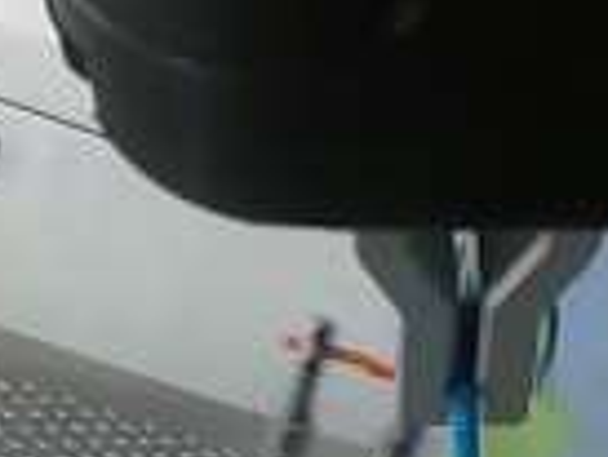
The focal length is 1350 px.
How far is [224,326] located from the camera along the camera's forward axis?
3.814ft

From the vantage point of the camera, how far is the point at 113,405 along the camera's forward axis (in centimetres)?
65.4

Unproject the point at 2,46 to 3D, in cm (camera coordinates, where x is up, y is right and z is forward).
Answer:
(16.1, -26.9, 124.0)

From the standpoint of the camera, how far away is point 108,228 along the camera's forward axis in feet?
3.77

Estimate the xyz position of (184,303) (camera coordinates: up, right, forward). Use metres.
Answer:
(-0.065, -0.103, 1.159)

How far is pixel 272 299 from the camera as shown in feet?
3.80

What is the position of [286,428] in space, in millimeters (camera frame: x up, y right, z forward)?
(-42, -4, 285)

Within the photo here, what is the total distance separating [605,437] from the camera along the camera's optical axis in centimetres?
93.0

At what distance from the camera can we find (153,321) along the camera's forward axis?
3.812ft

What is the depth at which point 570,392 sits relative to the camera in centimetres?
96.0

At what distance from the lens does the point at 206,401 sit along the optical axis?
69.9 cm

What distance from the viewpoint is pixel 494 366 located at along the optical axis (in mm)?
162

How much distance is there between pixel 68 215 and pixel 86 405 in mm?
522
